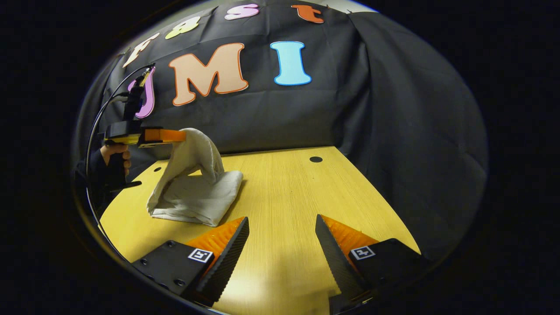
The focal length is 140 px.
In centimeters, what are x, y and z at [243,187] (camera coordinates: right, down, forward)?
(-12.3, 10.1, 44.4)

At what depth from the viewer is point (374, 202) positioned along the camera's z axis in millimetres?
310

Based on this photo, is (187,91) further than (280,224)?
Yes

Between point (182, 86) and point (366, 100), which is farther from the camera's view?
point (366, 100)

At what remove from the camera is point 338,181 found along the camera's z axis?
428mm

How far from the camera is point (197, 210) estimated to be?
29.4cm

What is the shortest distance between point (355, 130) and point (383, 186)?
0.425 metres

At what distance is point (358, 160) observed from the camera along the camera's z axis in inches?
29.10

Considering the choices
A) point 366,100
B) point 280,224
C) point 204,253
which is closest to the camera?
point 204,253

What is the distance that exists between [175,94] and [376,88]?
1002 millimetres

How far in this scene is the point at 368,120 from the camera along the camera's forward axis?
0.614 metres

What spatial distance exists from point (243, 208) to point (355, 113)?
67.9cm

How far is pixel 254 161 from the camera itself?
0.618 m

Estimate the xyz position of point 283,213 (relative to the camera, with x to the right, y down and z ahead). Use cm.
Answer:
(0.7, 15.1, 33.0)

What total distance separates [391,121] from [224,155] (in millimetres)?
886

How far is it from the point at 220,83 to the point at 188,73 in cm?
19.0

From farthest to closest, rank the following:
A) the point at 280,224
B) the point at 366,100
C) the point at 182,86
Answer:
the point at 366,100, the point at 182,86, the point at 280,224

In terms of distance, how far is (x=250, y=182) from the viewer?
1.543 ft

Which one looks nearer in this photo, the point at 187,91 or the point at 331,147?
the point at 187,91

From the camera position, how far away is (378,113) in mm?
563

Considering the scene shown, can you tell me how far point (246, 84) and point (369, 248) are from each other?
0.660m

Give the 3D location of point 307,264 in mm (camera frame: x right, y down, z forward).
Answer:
(51, 220, 191)

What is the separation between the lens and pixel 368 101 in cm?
56.1
